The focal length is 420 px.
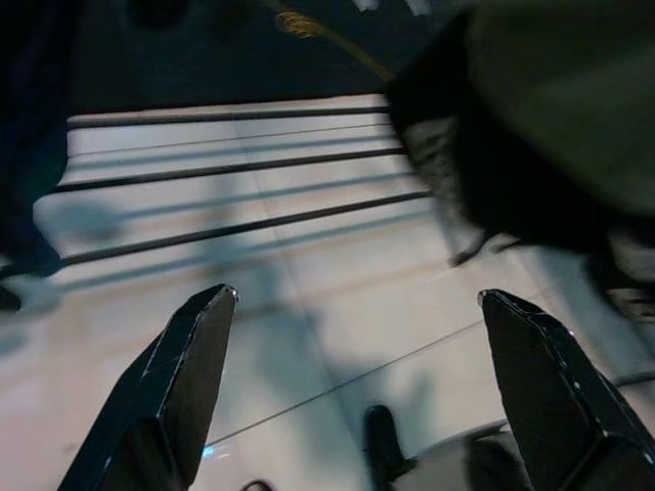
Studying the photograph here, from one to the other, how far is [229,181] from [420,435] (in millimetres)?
620

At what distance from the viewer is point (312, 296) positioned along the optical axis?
820mm

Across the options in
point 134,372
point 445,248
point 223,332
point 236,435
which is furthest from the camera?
point 445,248

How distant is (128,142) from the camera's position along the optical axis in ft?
2.655

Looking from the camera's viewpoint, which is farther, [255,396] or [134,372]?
[255,396]

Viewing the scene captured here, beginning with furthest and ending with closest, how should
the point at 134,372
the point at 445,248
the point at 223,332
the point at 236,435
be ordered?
the point at 445,248 > the point at 236,435 > the point at 223,332 > the point at 134,372

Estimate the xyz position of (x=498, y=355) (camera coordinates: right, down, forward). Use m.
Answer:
(0.042, 0.028, 0.103)

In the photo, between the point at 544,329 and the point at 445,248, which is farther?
the point at 445,248

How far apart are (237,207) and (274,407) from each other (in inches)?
15.36

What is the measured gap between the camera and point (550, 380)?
0.256ft

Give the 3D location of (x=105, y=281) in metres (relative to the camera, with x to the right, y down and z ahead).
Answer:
(-0.379, 0.064, 0.705)

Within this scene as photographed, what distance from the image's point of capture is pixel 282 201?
2.905 feet

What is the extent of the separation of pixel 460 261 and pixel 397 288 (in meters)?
0.186

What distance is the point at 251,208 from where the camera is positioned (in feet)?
2.798

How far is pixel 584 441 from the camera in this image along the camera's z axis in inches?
2.66

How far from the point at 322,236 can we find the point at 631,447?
0.823 metres

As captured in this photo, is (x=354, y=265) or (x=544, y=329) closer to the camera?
(x=544, y=329)

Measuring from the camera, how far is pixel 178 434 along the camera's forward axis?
0.072 meters

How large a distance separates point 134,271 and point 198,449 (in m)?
0.721

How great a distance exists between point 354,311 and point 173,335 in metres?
0.768

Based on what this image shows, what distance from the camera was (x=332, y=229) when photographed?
89.8cm

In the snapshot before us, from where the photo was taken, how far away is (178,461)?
0.237ft

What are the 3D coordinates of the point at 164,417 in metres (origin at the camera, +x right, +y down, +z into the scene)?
(-0.026, 0.028, 0.067)
